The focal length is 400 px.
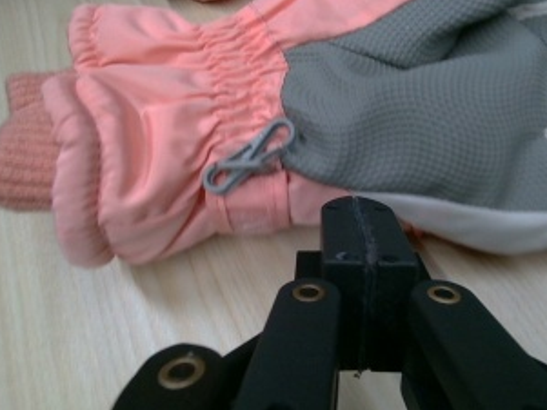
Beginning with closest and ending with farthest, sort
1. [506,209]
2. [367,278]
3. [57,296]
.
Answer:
[367,278] < [506,209] < [57,296]

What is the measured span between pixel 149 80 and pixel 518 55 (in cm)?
10.4

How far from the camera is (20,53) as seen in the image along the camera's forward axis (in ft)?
0.69

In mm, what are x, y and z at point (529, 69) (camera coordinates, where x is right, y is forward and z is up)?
(71, 102, 38)

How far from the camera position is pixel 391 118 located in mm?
96

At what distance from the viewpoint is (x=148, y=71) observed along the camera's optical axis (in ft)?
0.37

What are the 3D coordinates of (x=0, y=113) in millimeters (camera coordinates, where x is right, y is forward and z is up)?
(-122, 189, 41)

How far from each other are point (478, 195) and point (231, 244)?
78mm

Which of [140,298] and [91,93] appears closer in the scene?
[91,93]

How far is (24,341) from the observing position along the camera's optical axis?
0.436 ft

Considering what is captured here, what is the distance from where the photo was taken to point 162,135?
0.344 feet

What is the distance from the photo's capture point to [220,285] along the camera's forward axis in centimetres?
12.8

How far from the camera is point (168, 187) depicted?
0.10 metres

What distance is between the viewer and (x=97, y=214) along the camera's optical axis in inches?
4.15

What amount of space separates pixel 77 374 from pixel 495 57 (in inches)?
6.02

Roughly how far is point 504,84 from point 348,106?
1.72 inches

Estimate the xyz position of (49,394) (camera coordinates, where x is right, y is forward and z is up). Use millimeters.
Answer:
(-65, 123, -56)

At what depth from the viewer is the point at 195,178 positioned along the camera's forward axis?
0.11 meters

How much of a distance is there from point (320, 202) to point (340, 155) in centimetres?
1.3

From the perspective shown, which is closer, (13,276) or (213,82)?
(213,82)

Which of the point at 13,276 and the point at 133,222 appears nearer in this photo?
the point at 133,222

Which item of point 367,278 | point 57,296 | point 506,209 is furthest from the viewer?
point 57,296
